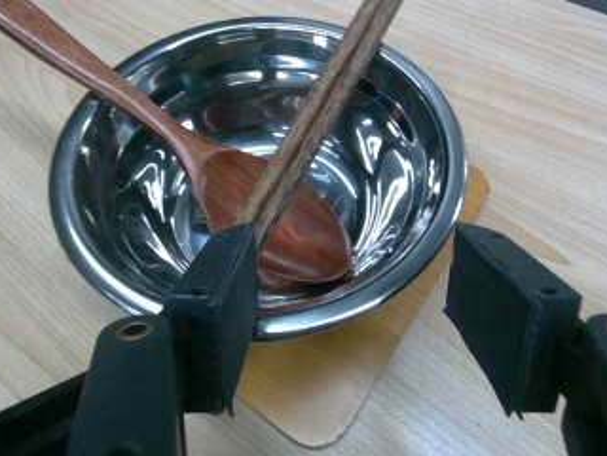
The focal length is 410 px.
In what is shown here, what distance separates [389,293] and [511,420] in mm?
75

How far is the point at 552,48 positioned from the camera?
0.24 meters

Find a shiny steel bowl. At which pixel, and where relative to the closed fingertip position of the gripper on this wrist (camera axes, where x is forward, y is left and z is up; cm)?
(374,143), offset (5.5, -1.6, 4.1)

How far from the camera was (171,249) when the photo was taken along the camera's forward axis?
0.490ft

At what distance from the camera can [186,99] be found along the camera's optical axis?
0.17m

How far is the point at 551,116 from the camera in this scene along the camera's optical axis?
0.688 ft

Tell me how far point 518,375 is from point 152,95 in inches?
6.06

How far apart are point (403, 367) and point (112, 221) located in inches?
4.40

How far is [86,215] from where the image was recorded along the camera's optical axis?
4.95 inches

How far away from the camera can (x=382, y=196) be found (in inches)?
6.33

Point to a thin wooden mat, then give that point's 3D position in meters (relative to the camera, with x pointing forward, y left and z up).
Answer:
(336, 380), at (0.144, -0.012, -0.054)

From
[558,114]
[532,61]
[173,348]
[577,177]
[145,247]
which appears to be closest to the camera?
[173,348]

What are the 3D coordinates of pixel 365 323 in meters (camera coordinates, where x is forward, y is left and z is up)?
(0.153, -0.023, -0.036)

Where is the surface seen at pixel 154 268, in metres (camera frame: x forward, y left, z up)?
(0.132, 0.047, -0.013)

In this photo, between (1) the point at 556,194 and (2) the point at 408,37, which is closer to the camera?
(1) the point at 556,194

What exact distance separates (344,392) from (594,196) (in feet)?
0.48

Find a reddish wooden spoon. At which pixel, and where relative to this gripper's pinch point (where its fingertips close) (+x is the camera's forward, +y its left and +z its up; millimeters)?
[312,236], offset (44, 10, 3)

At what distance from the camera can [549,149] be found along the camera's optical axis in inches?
7.82

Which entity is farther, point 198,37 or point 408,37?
point 408,37

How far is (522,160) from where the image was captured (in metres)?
0.20
